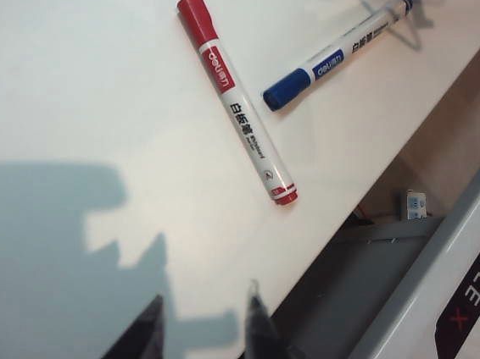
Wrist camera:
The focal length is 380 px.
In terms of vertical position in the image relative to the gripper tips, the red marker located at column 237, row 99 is further up.
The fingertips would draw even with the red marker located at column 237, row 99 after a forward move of 16 cm.
